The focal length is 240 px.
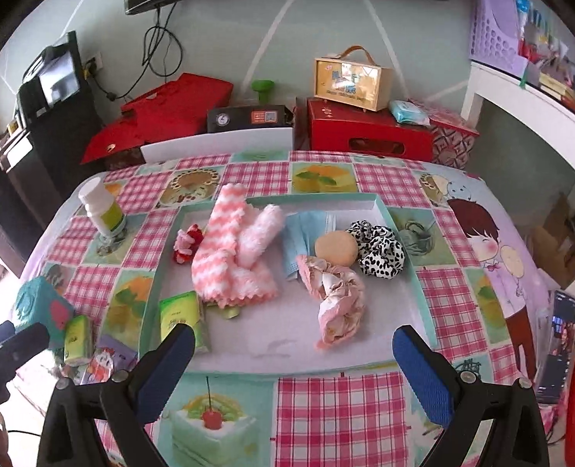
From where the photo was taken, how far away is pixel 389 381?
0.180 metres

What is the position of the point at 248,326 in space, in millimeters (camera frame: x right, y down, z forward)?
(-41, 94, 228)

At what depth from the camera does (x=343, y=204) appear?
1.111 ft

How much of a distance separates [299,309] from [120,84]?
1.004 metres

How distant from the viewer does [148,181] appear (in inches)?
17.31

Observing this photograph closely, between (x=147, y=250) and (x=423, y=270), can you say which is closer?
(x=423, y=270)

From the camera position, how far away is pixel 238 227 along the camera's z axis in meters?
0.268

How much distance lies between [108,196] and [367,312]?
0.417 meters

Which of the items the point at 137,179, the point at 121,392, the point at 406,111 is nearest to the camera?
the point at 121,392

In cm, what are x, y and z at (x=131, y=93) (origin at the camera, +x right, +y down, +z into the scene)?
(-58.8, -55.0, 64.6)

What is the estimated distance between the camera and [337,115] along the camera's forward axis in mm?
542

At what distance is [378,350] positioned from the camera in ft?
0.666

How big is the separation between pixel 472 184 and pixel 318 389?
510 mm

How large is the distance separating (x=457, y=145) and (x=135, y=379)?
0.822 m

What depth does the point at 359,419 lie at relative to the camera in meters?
0.158

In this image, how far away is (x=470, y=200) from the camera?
0.358m

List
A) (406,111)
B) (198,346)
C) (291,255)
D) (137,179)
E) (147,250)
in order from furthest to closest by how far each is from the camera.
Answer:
(406,111), (137,179), (147,250), (291,255), (198,346)

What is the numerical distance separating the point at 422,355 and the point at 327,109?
63.6cm

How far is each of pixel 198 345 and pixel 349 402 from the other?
0.495 ft

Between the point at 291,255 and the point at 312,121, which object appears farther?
the point at 312,121

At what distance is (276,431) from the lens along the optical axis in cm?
15.5

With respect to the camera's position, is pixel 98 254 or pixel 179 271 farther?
pixel 98 254

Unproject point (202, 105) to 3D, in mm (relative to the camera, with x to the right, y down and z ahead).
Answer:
(-216, -332, 520)
